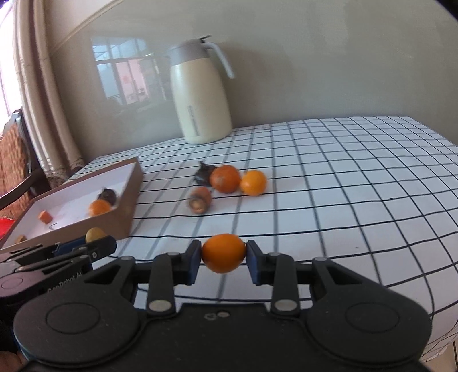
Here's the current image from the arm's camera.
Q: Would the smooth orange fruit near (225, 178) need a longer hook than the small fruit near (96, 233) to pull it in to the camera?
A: Yes
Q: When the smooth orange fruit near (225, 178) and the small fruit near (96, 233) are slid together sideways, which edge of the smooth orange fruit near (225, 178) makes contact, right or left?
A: Left
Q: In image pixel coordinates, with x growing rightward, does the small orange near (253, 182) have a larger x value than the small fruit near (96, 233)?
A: Yes
